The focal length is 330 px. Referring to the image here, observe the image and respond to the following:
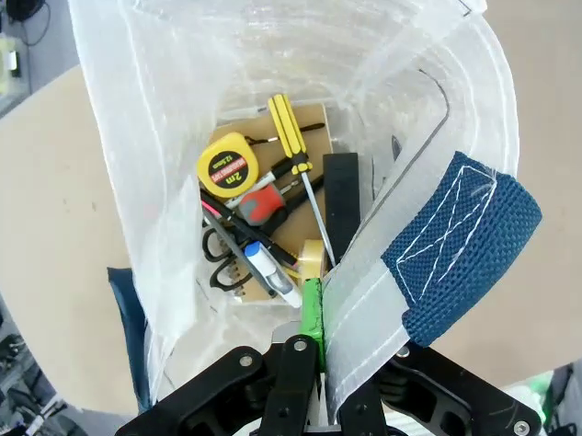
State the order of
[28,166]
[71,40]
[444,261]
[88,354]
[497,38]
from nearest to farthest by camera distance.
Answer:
[444,261]
[497,38]
[28,166]
[88,354]
[71,40]

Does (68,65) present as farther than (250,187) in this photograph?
Yes

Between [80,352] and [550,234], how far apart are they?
2.510ft

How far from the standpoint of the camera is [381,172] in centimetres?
32.6

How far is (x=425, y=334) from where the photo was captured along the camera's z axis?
0.07m

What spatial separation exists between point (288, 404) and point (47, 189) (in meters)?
0.48

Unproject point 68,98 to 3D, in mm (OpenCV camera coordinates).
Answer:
(-289, -157, 347)

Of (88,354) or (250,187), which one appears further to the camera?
(88,354)

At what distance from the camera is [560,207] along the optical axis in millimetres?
331

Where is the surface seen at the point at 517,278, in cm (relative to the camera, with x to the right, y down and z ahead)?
(29.9, 7.8, 36.5)

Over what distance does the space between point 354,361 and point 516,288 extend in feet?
1.32

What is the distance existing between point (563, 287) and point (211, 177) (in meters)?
0.50

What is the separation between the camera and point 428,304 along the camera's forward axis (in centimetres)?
7.3

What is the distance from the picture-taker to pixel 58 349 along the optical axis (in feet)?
1.61

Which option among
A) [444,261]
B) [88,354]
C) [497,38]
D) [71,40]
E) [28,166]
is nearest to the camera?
[444,261]

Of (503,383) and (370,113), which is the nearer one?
(370,113)

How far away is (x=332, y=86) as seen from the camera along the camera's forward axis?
12.43 inches

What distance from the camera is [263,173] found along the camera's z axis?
333 mm

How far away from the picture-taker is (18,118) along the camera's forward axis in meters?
0.36

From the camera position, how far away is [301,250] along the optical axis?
344mm

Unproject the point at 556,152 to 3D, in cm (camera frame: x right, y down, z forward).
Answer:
(32.6, -8.3, 31.2)

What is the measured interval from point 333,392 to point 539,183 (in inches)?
15.25
